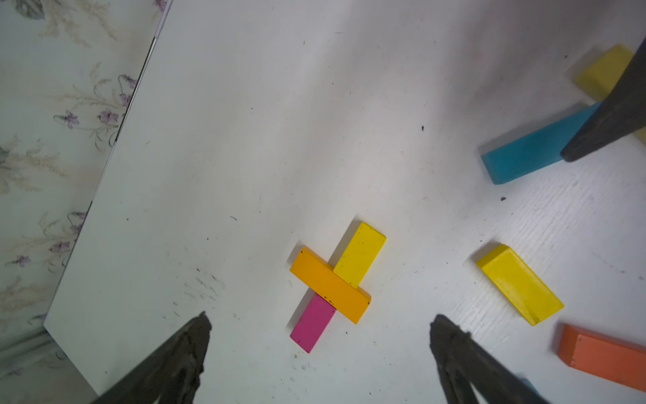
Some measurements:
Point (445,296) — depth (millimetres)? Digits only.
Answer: 227
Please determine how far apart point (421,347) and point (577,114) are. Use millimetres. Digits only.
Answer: 240
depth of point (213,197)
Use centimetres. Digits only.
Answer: 30.5
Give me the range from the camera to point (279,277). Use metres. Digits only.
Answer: 0.279
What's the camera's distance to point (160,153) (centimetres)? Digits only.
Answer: 33.1
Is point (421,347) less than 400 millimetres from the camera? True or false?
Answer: true
